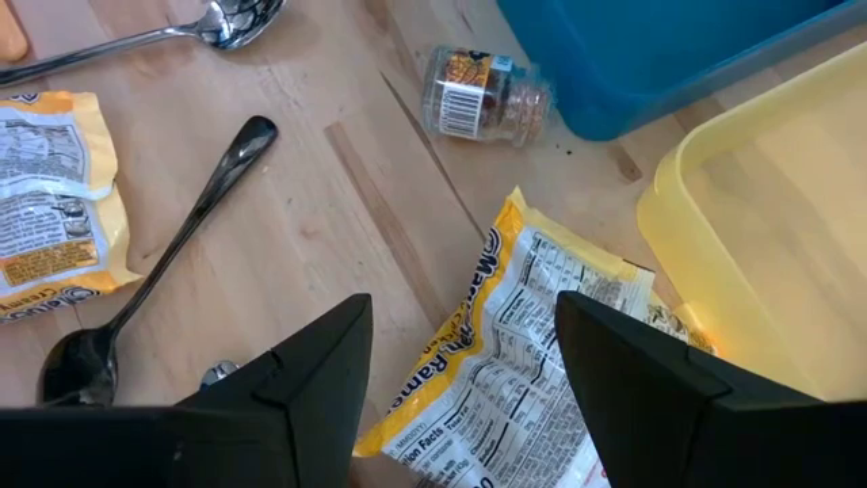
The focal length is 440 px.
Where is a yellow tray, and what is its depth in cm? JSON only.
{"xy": [753, 202], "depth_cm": 21.7}
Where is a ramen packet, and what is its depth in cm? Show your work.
Position in the image: (64, 232)
Endpoints: (69, 94), (69, 304)
Apparent size = 304 - 94 = 210 px
True size: about 11.0 cm
Depth = focal length * true size / apparent size = 440 * 11.0 / 210 = 23.0 cm
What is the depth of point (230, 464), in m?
0.045
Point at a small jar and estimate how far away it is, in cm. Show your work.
Position in the image: (489, 96)
Endpoints: (425, 87), (550, 108)
Apparent size = sqrt((550 - 425)^2 + (108 - 87)^2) = 127 px
True size: about 5.8 cm
Depth = focal length * true size / apparent size = 440 * 5.8 / 127 = 20.1 cm
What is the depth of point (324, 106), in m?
0.246
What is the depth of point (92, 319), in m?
0.235
